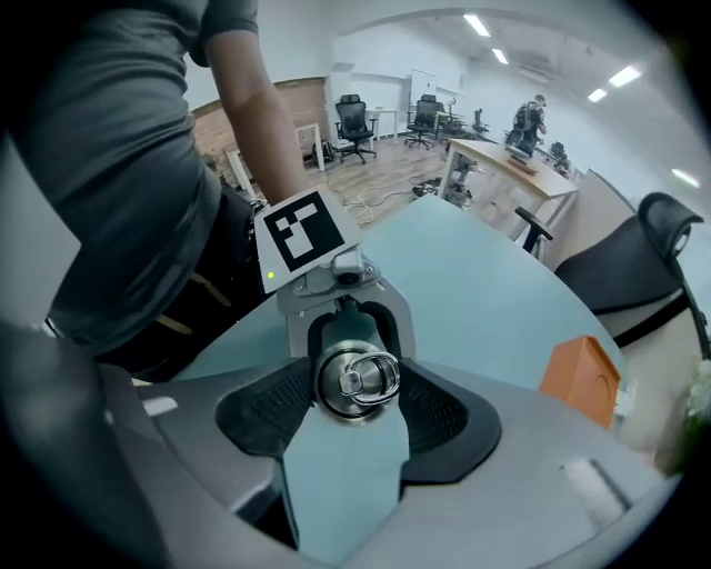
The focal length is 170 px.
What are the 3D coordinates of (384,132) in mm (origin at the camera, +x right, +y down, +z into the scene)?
(667, -3476, 3239)

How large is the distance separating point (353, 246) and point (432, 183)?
90.41 inches

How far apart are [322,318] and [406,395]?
0.097m

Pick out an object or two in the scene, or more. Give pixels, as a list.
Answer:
- lid (358,378)

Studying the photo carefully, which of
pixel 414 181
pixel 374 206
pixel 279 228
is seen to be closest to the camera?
pixel 279 228

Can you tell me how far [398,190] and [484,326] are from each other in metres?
2.100

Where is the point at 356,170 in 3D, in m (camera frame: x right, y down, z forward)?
(-0.017, -1.660, 2.333)

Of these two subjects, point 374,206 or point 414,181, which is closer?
point 374,206

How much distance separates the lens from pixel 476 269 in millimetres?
285

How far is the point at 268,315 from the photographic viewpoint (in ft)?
0.821

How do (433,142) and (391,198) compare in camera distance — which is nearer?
(391,198)

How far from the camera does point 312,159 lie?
8.541 feet

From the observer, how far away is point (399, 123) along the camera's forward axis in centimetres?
315.1

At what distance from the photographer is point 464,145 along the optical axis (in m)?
0.852

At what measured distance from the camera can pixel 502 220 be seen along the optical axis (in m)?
1.597

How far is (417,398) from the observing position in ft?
0.238

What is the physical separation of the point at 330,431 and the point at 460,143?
1527 mm

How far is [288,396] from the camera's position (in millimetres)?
62
